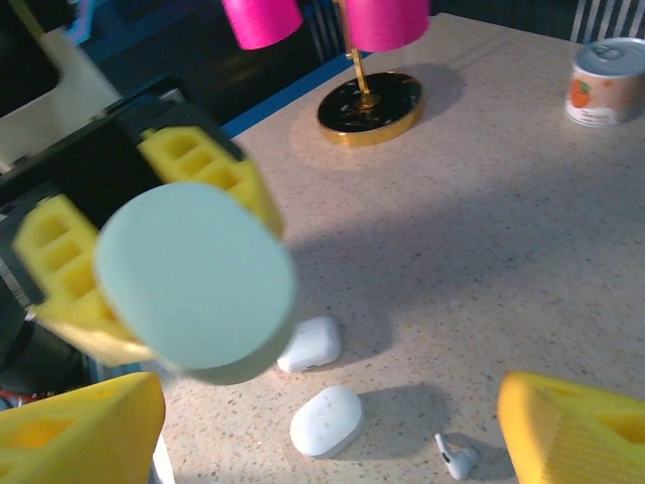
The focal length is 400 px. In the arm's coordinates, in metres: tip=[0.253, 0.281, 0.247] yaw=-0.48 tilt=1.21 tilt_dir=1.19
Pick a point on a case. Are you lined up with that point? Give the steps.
Case: at (197, 277)
Spot straight below the gripper: below the picture
Gap right in the picture ≈ -0.027 m
Gap up in the picture ≈ 0.021 m
Picture right, in the arm's axes = (cos(yaw), sin(yaw)) = (cos(-0.48), sin(-0.48)) = (0.887, -0.462)
Picture up, in the arm's axes = (-sin(yaw), cos(yaw)) = (0.462, 0.887)
Move = gap right × picture right + gap up × picture up = -0.027 × (0.887, -0.462) + 0.021 × (0.462, 0.887) = (-0.014, 0.031) m
Target = tip + move = (0.253, 0.281) + (-0.014, 0.031) = (0.239, 0.312) m
Length of the move = √((-0.014)² + 0.031²) = 0.034 m
Lined up (within 0.02 m)? 0.034 ≥ 0.02, so no
